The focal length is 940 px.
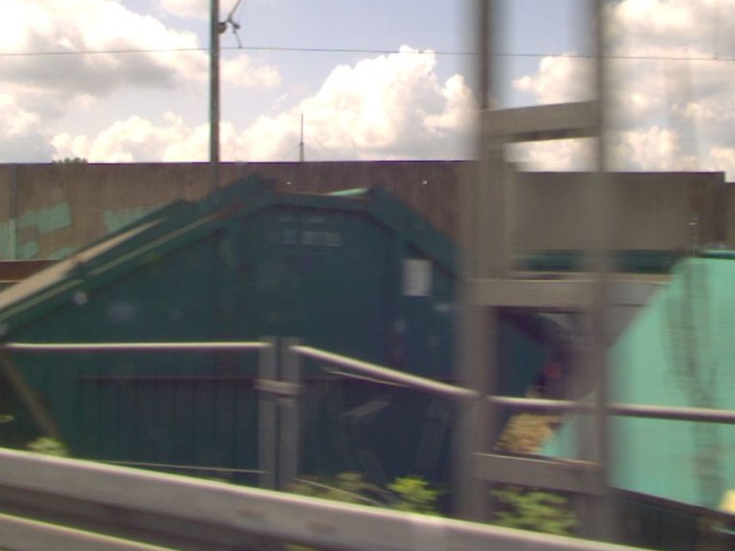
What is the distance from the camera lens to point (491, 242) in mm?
2311

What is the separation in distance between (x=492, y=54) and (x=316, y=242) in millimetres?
3146

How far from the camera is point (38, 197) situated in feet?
79.9

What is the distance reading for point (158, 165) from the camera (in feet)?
78.6

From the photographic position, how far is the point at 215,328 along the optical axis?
506cm

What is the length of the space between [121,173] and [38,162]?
2.22 m

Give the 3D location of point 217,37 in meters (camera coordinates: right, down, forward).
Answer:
(-2.58, -3.96, 16.11)

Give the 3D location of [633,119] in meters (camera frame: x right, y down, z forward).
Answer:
(0.59, -0.33, 2.07)

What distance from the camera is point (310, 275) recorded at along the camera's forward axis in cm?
529

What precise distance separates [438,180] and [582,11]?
21.1m

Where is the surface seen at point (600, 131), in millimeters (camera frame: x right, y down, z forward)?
(529, -313, 2112)

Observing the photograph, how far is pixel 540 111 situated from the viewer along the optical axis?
2.17 m

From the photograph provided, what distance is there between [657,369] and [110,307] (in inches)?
106

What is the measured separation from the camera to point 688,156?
2.99m

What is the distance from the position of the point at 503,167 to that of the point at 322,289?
3180 millimetres

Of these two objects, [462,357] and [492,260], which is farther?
[462,357]

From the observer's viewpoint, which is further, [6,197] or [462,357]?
[6,197]

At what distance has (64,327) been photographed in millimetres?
4741

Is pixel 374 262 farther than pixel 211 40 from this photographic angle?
No

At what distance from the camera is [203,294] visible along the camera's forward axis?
503 cm

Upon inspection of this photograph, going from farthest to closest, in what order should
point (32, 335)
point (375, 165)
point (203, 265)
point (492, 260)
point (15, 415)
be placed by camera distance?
point (375, 165) > point (15, 415) > point (203, 265) > point (32, 335) > point (492, 260)

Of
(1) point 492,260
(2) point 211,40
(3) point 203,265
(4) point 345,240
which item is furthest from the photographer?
(2) point 211,40

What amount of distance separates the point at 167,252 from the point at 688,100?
2.85 m
